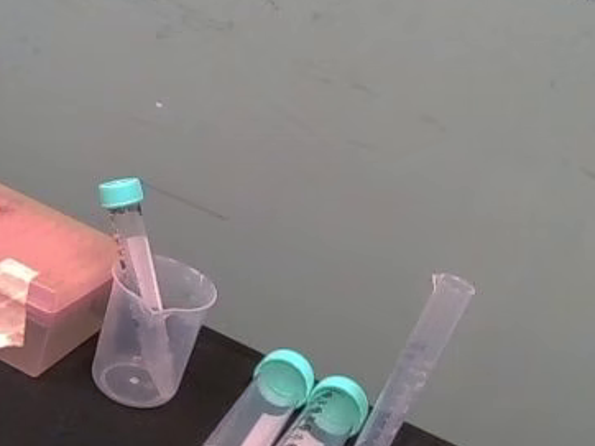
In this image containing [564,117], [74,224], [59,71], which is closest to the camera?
[74,224]

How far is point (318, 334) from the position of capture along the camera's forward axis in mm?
708

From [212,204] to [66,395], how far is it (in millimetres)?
392

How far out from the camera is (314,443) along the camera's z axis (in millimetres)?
343

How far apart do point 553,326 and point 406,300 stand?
13.9cm

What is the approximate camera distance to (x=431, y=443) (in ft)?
1.342

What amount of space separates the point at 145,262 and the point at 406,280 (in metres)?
0.386

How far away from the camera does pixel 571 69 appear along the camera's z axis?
578mm

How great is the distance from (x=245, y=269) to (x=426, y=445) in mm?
347

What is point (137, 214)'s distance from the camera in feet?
1.078

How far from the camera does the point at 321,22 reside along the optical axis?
0.624 m

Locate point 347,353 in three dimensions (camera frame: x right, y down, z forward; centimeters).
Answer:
(5.4, 14.2, 70.3)

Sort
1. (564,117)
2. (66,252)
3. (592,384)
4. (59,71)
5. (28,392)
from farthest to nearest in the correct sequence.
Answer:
(59,71)
(592,384)
(564,117)
(66,252)
(28,392)

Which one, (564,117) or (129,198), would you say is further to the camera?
(564,117)

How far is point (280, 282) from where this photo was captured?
703mm

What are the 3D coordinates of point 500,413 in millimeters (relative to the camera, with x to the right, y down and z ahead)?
(209, 198, 673)

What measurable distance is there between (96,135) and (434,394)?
0.466 meters

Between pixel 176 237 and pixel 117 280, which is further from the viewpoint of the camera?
pixel 176 237

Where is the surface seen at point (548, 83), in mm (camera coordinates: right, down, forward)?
(213, -118, 585)

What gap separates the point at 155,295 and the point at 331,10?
0.385m

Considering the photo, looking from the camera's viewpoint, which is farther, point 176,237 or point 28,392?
point 176,237

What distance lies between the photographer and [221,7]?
0.648m

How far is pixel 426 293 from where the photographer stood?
2.171 feet
